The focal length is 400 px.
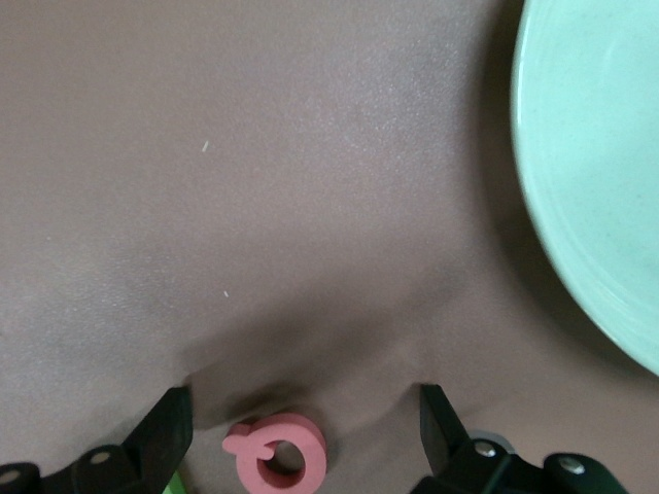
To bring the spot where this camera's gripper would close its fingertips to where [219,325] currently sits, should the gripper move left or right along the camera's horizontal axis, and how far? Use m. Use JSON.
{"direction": "left", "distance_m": 0.030}

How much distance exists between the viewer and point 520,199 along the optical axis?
14.0cm

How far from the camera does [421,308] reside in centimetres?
14.4

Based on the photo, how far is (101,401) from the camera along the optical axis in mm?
148

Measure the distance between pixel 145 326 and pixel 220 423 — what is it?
0.150 feet

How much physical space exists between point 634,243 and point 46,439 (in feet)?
0.741

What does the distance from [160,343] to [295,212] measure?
2.72 inches

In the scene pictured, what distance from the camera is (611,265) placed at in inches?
5.34

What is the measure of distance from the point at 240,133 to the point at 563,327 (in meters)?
0.136

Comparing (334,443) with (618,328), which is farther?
(334,443)

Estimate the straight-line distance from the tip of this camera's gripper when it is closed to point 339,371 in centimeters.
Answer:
2.6

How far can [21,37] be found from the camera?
135mm

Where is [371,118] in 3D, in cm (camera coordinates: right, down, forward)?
(1.4, -4.5, 13.8)

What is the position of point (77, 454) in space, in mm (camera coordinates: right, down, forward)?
(-97, 78, 150)

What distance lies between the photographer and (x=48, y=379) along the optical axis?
0.147m

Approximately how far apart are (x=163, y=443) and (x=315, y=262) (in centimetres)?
7.5

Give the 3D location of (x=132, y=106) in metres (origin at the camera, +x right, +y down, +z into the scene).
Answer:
(-0.069, -0.049, 0.137)

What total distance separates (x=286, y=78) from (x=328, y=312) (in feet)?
0.273

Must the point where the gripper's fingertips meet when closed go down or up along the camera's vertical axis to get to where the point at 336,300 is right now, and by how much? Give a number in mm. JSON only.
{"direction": "up", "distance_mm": 41}

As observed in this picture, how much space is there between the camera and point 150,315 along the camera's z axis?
0.145 meters

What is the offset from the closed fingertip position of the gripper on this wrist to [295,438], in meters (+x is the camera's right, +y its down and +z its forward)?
(-0.002, 0.008, -0.023)

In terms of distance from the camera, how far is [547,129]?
13.2 centimetres

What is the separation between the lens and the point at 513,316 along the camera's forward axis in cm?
14.4
